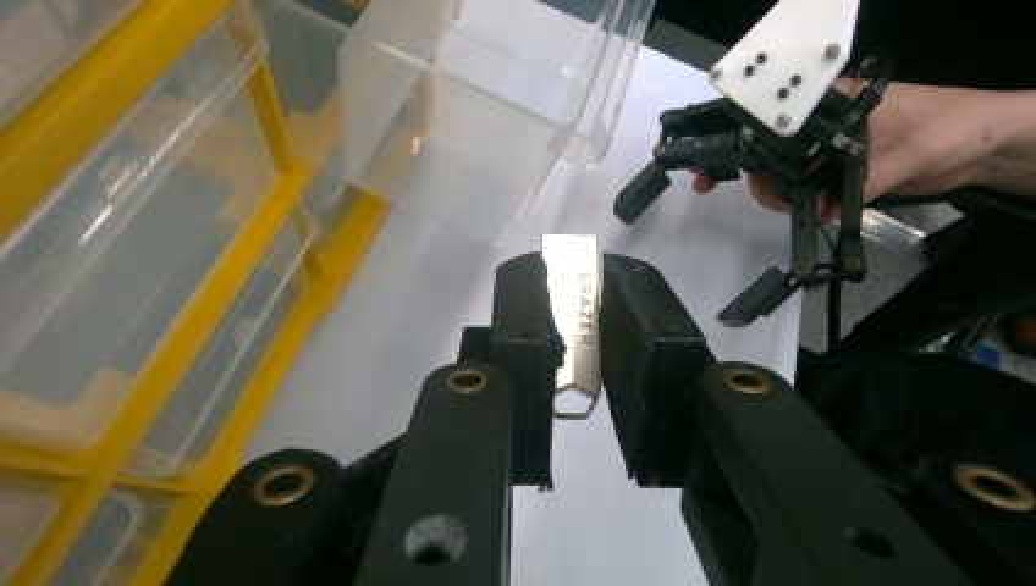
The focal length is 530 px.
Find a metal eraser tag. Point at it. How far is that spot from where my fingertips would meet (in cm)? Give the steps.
Where the fingertips would meet: at (565, 302), depth: about 11.2 cm
Metal eraser tag: at (570, 321), depth: about 10.5 cm
Ahead = object depth - fingertip depth = 10.5 - 11.2 = -0.7 cm
Right of the fingertips: about 0.0 cm
Down from the fingertips: about 0.4 cm
Total distance = sqrt(ahead^2 + right^2 + down^2) = sqrt((-0.7)^2 + 0.0^2 + 0.4^2) = 0.8 cm
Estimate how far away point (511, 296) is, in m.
0.094
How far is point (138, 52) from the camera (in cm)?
11.5
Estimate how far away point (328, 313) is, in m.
0.314
